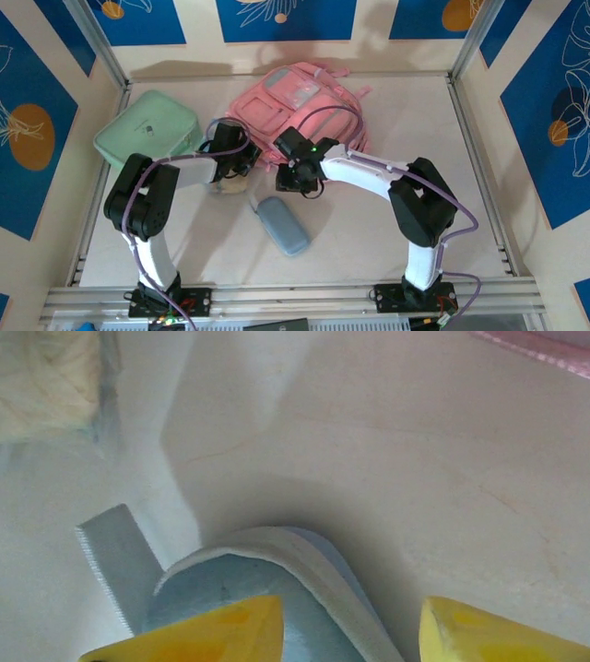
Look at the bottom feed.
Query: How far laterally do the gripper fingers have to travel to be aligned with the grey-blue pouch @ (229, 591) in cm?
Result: 3.7 left
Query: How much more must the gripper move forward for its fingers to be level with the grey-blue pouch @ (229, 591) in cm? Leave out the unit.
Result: 3.2
